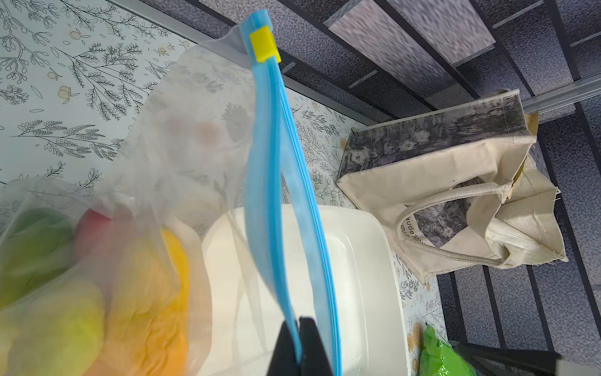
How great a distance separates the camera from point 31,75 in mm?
289

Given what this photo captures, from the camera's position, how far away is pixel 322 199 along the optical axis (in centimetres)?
56.5

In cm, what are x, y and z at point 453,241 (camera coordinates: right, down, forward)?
(31.1, 9.9, 64.4)

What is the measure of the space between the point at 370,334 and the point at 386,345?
0.105 feet

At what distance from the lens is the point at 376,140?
0.631m

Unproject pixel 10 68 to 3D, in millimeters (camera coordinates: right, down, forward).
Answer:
(-278, -108, 278)

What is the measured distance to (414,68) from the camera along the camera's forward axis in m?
0.614

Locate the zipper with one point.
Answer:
(267, 171)

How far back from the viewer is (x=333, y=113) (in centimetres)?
64.6

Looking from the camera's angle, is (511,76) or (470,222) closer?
(470,222)

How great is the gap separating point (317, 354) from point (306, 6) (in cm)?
46.9

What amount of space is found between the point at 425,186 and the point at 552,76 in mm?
438

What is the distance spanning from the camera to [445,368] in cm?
62.6

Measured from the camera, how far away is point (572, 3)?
0.480 metres

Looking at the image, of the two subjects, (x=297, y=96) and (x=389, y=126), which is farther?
(x=389, y=126)

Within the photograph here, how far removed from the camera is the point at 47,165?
287 mm

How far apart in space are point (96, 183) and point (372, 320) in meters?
0.463

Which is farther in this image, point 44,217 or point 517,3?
point 517,3
